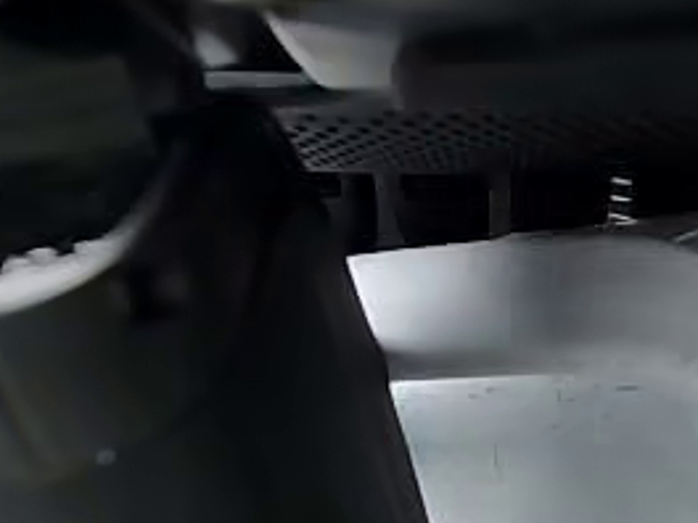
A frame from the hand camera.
Relative to the camera, point <567, 320> sits at a depth of 3.0 in.
Point <617, 128> appears at a camera distance of 2.6 in.
By my estimate, point <688, 109> is 2.4 in from the camera.
Seen from the camera, point <630, 418> lies at a depth of 3.2 in.
The camera's distance to point <413, 307> comes out to 3.2 in.
Point <620, 281> is at a depth of 3.0 in.
The scene depth at point <514, 278> is 3.2 in.
